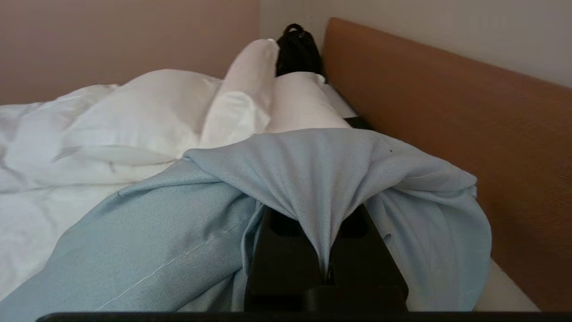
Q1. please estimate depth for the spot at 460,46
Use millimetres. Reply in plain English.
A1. The spot at 460,46 lies at roughly 642mm from the camera.

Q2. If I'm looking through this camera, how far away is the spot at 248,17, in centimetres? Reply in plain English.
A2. In this image, the depth of the spot at 248,17 is roughly 200.3cm.

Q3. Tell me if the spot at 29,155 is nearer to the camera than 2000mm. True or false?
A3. True

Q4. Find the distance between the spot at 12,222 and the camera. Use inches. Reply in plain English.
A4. The spot at 12,222 sits 34.6in from the camera.

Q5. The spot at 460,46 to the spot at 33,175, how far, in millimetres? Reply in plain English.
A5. The direct distance between the spot at 460,46 and the spot at 33,175 works out to 1385mm.

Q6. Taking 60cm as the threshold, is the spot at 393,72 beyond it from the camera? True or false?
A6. True

